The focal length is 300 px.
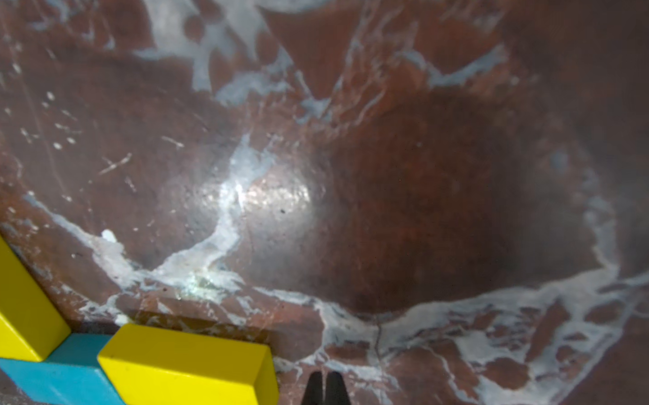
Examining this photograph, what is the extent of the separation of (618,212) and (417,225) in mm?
40

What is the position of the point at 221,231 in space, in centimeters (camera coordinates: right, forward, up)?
(-3.0, 8.7, -0.8)

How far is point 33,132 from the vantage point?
8.5cm

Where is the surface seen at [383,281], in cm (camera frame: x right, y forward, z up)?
(1.6, 8.4, -2.1)

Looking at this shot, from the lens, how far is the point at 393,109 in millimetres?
63

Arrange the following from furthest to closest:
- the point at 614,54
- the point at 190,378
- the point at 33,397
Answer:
the point at 33,397 > the point at 190,378 > the point at 614,54

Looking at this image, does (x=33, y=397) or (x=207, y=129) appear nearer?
(x=207, y=129)

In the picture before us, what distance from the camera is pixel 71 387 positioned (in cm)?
12.4

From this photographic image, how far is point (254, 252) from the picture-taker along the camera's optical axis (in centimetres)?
8.9

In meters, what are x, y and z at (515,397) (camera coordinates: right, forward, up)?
(0.060, 0.094, -0.057)

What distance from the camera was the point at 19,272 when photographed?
113mm

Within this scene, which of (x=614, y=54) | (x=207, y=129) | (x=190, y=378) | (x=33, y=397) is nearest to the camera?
(x=614, y=54)

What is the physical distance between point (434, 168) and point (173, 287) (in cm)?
9.1

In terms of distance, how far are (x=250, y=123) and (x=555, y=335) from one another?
9.4cm

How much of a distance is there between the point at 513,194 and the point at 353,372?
3.00 inches

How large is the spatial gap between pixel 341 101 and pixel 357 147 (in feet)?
0.033

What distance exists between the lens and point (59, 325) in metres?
0.126

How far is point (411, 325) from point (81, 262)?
0.115 metres

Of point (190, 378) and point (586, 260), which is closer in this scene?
point (586, 260)

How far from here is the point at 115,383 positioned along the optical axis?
4.48 inches

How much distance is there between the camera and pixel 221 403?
0.104 metres

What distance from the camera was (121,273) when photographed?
0.106 metres

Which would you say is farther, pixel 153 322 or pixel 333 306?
pixel 153 322
